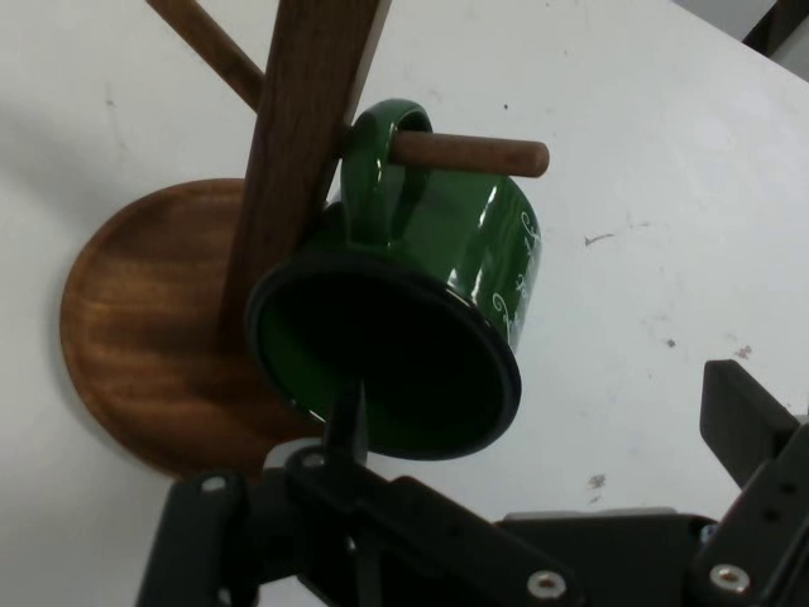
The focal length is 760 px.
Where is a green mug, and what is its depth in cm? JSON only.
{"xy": [413, 319], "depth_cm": 31.3}
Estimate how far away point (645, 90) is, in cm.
51.6
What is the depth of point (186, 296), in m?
0.33
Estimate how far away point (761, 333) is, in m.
0.44
